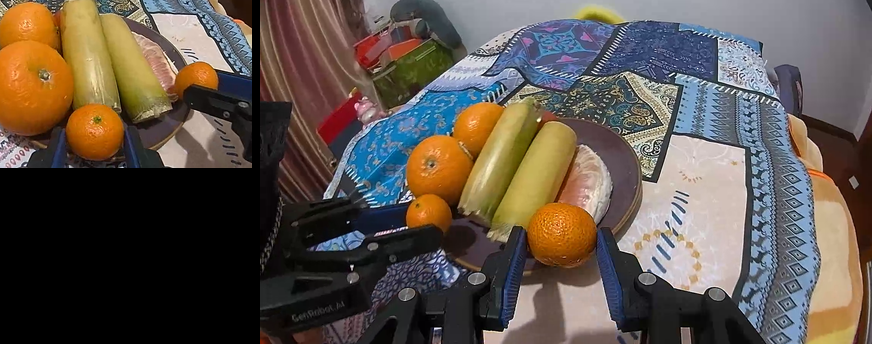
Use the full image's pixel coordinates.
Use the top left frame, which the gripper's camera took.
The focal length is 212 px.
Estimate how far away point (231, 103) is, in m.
0.115
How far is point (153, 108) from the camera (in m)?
0.151
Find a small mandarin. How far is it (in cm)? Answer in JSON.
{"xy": [95, 131], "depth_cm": 11.1}
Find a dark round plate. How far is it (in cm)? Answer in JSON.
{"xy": [178, 60], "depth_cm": 21.4}
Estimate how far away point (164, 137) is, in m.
0.152
